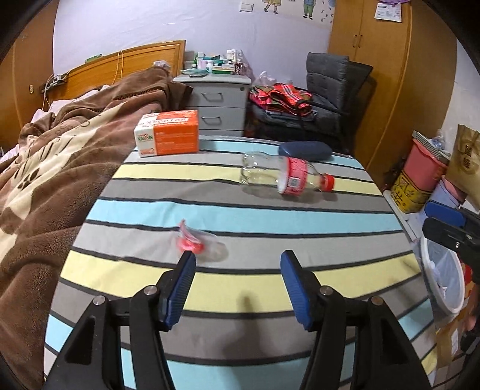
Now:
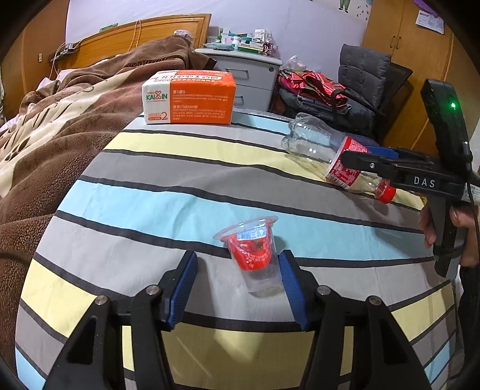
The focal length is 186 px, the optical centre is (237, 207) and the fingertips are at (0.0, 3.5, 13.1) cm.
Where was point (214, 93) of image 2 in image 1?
[184, 132]
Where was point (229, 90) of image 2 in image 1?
[194, 128]
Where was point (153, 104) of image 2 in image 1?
[143, 143]
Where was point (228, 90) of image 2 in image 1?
[193, 128]
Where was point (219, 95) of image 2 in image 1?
[187, 132]
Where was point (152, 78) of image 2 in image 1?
[140, 123]
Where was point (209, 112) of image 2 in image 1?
[182, 145]
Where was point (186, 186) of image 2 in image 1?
[169, 197]
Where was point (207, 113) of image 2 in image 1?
[181, 146]
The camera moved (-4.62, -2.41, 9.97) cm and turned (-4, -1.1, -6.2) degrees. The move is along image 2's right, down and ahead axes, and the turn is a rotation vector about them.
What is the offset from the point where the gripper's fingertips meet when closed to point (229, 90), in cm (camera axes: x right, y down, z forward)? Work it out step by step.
Same point in image 1: (194, 128)
Lens distortion: too large to triangulate
Estimated depth ≈ 20.6 cm
Right of the camera ≈ -0.9 cm
Down from the camera ≈ -15.1 cm
From the fingertips = (right, down, depth) − fingertips = (-0.9, -15.1, 20.6) − (0.0, 3.5, 13.1) = (-0.9, -18.6, 7.5) cm
Between the fingers? no
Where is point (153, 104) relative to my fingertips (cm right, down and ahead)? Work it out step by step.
Same point in image 1: (143, 143)
Lens distortion: too large to triangulate
Estimated depth ≈ 20.5 cm
Right of the camera ≈ -11.3 cm
Down from the camera ≈ -13.9 cm
From the fingertips = (right, down, depth) − fingertips = (-11.3, -13.9, 20.5) − (0.0, 3.5, 13.1) = (-11.3, -17.4, 7.4) cm
Between the fingers? no
